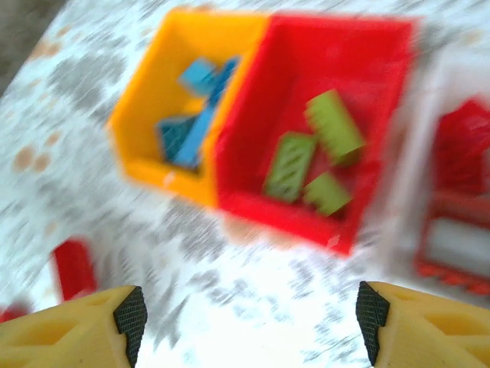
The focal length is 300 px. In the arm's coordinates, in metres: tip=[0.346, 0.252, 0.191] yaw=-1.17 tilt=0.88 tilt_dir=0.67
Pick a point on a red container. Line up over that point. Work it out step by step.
Red container: pixel (310, 55)
Spot straight below the gripper: (316, 303)
Gap right in the picture ≈ 0.024 m
Gap up in the picture ≈ 0.218 m
Picture right, in the arm's axes = (cos(yaw), sin(yaw)) = (cos(-1.17), sin(-1.17)) = (0.390, -0.921)
Picture up, in the arm's axes = (-sin(yaw), cos(yaw)) = (0.921, 0.390)
Move = gap right × picture right + gap up × picture up = 0.024 × (0.390, -0.921) + 0.218 × (0.921, 0.390) = (0.210, 0.063) m
New position = tip + move = (0.346, 0.252) + (0.210, 0.063) = (0.556, 0.315) m
Distance to move = √(0.210² + 0.063²) = 0.219 m
Lined up to begin with (within 0.02 m)? 0.219 ≥ 0.02, so no
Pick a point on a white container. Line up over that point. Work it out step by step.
White container: pixel (456, 76)
Spot straight below the gripper: (316, 303)
Gap right in the picture ≈ 0.121 m
Gap up in the picture ≈ 0.142 m
Picture right, in the arm's axes = (cos(yaw), sin(yaw)) = (cos(-1.17), sin(-1.17)) = (0.390, -0.921)
Picture up, in the arm's axes = (-sin(yaw), cos(yaw)) = (0.921, 0.390)
Move = gap right × picture right + gap up × picture up = 0.121 × (0.390, -0.921) + 0.142 × (0.921, 0.390) = (0.178, -0.056) m
New position = tip + move = (0.346, 0.252) + (0.178, -0.056) = (0.524, 0.196) m
Distance to move = √(0.178² + (-0.056)²) = 0.187 m
Lined up to begin with (within 0.02 m)? 0.187 ≥ 0.02, so no
